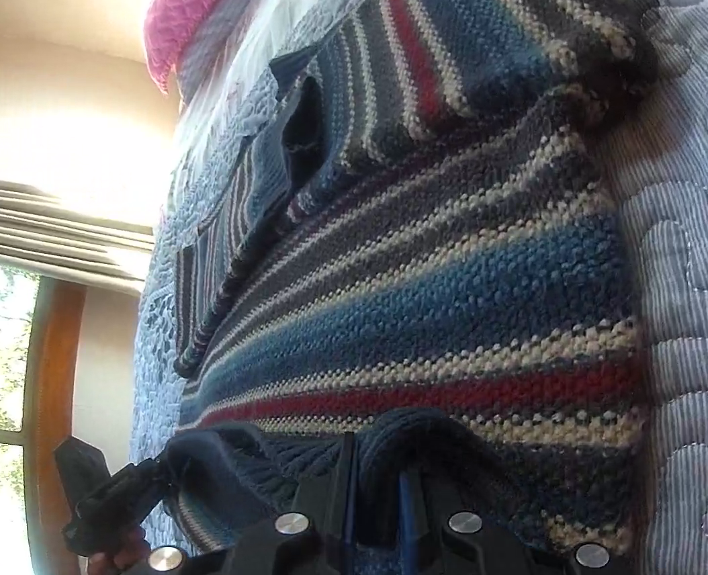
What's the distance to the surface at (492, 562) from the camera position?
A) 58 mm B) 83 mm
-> A
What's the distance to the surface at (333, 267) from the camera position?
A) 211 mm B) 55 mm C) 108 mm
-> A
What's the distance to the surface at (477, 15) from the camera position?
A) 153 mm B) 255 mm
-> A
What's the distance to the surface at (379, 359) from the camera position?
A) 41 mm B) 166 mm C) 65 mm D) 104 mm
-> B
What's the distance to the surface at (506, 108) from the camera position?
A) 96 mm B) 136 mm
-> B
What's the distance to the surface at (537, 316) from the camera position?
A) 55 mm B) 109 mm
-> B
